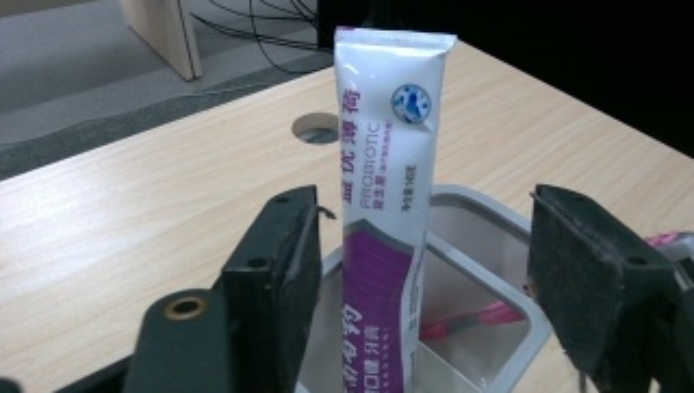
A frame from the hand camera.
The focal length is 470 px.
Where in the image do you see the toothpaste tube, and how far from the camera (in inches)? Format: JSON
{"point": [387, 242], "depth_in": 6.3}
